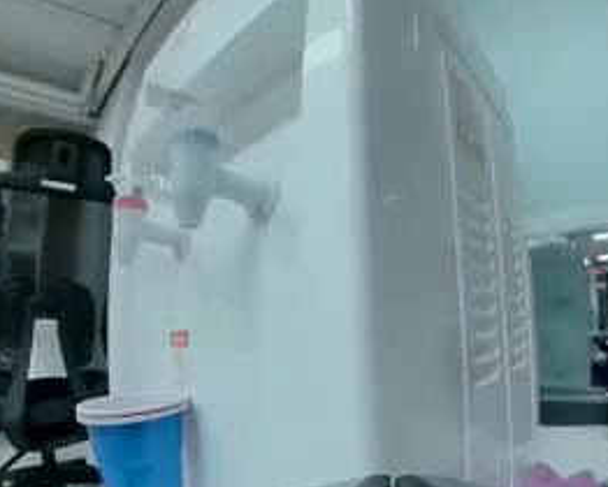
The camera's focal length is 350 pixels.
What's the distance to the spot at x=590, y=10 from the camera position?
23.8 inches
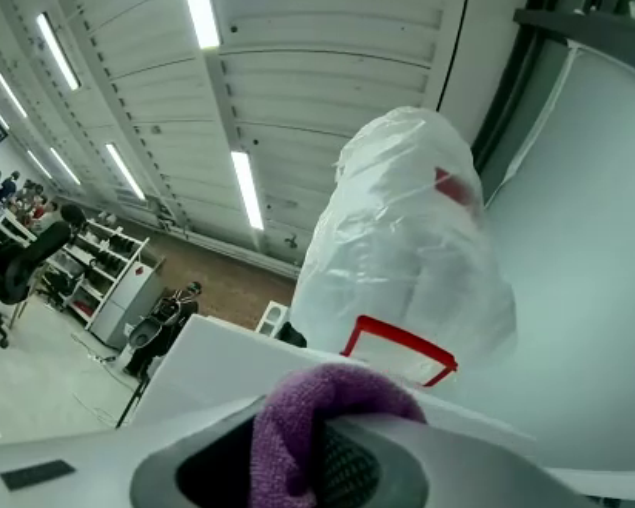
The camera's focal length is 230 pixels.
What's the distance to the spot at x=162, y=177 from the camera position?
134.0 inches
